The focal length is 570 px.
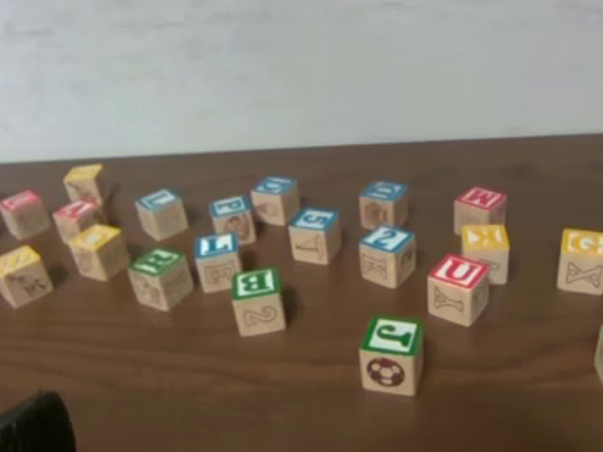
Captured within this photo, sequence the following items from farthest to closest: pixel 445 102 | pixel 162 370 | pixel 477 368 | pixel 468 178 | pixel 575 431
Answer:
pixel 445 102, pixel 468 178, pixel 162 370, pixel 477 368, pixel 575 431

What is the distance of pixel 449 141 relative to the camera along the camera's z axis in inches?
23.73

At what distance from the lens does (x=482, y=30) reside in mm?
542

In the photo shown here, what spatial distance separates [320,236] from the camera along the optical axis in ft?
1.382

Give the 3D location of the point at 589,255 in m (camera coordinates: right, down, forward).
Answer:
(0.186, 0.019, 0.352)

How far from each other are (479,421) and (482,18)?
15.63 inches

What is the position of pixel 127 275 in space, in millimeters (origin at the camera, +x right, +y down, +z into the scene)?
(-135, 38, 457)

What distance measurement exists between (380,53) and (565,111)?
20.1 centimetres

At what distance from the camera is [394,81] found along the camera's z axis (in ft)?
1.906

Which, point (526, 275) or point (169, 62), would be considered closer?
point (526, 275)

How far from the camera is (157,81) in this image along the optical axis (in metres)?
0.622

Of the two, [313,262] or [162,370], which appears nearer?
[162,370]

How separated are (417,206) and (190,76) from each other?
28.6 cm

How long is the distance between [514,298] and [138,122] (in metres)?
0.456

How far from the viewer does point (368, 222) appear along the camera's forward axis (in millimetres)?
464

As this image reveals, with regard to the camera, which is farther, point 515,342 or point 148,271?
point 148,271

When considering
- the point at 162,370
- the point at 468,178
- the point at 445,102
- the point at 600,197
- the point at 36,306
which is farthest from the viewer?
the point at 445,102

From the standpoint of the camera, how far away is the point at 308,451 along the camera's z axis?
0.960 ft

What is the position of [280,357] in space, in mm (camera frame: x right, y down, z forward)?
(-12, 81, 354)

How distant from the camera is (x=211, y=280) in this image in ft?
1.367

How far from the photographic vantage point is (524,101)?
571 millimetres

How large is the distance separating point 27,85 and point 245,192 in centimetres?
29.0

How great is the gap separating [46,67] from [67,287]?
297 mm
